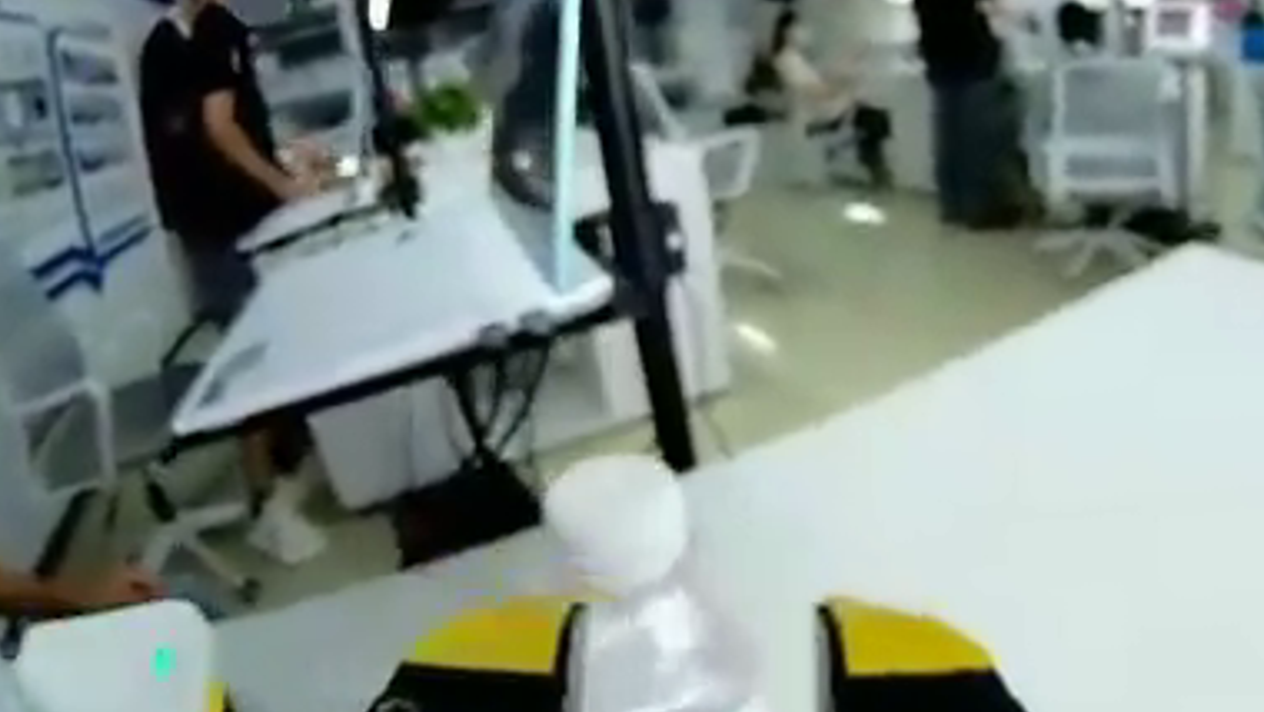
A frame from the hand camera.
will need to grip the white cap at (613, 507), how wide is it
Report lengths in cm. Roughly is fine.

3

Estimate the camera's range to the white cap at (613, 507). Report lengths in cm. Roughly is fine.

15

